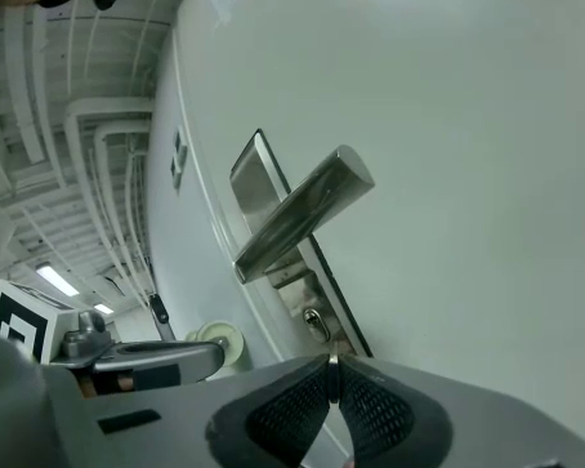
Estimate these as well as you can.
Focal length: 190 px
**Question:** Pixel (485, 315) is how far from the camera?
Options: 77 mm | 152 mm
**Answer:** 77 mm

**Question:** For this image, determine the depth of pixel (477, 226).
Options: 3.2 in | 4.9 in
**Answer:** 3.2 in

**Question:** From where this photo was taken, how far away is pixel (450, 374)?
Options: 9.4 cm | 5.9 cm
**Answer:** 9.4 cm

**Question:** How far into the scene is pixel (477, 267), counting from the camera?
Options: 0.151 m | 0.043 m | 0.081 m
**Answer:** 0.081 m

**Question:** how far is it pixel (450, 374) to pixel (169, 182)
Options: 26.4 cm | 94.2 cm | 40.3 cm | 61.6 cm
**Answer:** 94.2 cm

